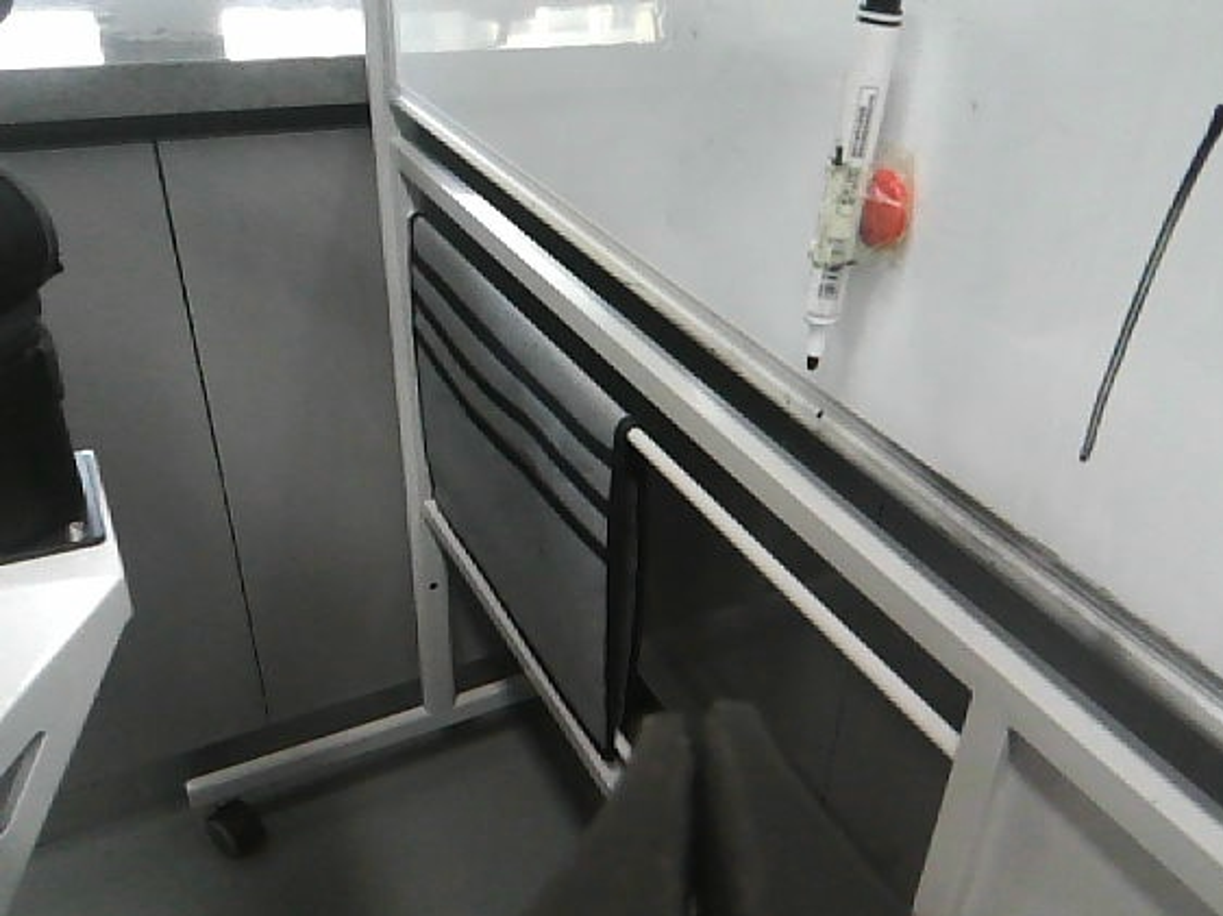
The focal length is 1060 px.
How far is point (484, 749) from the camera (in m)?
1.446
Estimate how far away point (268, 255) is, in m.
0.981
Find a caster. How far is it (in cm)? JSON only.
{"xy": [229, 823], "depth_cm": 127.8}
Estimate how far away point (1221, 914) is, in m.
0.331
